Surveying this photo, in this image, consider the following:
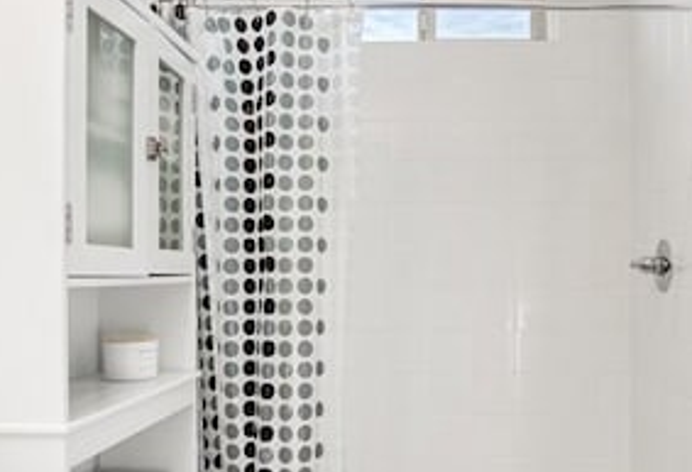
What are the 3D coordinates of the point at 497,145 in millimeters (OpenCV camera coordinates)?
(540, -313, 2817)

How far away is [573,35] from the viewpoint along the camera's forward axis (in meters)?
2.82

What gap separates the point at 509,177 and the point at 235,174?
1190 millimetres

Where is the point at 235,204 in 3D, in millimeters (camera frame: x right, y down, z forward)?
(-258, -70, 1952)

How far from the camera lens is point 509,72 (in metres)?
2.83

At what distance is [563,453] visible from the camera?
8.81ft

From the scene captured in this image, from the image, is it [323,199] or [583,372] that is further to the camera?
[583,372]

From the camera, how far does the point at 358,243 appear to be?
2811 mm

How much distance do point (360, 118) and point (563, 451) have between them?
1.38 meters

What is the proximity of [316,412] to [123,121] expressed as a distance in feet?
2.65

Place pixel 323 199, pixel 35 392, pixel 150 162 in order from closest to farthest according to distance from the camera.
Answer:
pixel 35 392, pixel 150 162, pixel 323 199

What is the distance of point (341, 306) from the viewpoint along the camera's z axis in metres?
1.90

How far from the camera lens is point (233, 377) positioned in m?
1.90

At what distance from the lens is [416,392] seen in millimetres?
2754

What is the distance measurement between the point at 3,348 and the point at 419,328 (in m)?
1.77

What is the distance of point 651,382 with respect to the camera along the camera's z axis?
2.43m

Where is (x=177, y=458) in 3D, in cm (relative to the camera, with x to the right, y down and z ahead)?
(-38, 51, 180)

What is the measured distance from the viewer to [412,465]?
273 cm

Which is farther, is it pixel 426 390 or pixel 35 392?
pixel 426 390

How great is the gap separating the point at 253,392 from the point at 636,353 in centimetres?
141

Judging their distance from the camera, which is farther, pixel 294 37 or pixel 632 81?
pixel 632 81

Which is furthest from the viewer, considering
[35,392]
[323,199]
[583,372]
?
[583,372]

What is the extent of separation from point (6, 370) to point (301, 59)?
1072 millimetres
